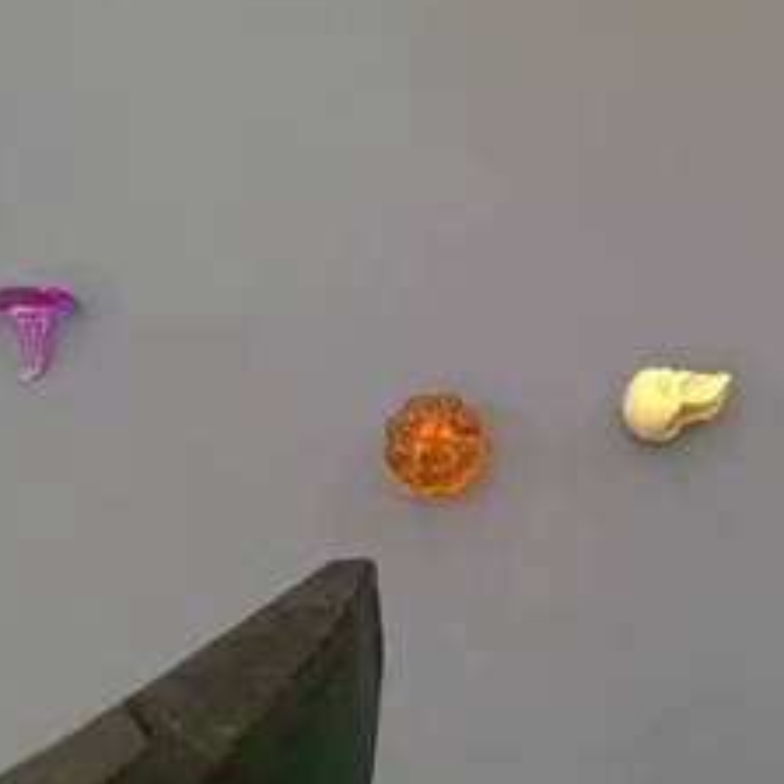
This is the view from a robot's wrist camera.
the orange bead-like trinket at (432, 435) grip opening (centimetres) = 2
